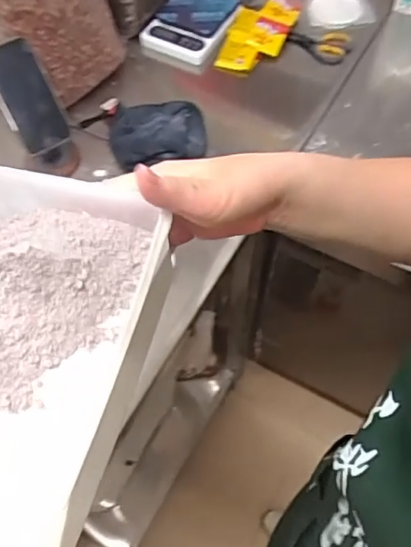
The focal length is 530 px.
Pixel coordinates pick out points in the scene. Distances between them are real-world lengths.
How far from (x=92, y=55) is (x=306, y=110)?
0.704 m

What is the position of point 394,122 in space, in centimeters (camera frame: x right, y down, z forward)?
(34.6, -27.8, 99.7)

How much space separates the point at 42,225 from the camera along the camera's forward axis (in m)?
0.349

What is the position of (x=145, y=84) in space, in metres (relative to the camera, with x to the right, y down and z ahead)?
(-0.125, -0.388, 1.083)

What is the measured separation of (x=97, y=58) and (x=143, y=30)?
137 mm

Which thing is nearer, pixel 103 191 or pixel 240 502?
pixel 103 191

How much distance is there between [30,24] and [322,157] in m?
0.631

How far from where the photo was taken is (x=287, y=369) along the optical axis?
131.3 cm

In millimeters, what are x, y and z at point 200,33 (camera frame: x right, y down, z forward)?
(-10, -460, 1014)

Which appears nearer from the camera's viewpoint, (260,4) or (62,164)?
(62,164)

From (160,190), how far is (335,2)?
0.922 metres

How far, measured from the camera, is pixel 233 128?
1460mm

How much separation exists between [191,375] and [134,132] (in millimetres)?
700

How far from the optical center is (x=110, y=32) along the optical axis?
3.053 ft

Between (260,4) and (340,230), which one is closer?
(340,230)

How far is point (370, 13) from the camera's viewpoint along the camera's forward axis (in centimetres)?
103.1

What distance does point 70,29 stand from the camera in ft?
2.712

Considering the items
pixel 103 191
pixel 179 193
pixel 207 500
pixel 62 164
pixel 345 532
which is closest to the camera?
pixel 179 193

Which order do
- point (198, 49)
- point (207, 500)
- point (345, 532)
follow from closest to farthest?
1. point (345, 532)
2. point (198, 49)
3. point (207, 500)

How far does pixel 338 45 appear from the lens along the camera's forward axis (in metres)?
1.000

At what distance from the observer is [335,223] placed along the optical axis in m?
0.386

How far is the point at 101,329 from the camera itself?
11.25 inches

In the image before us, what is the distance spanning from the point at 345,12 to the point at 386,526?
0.975 metres
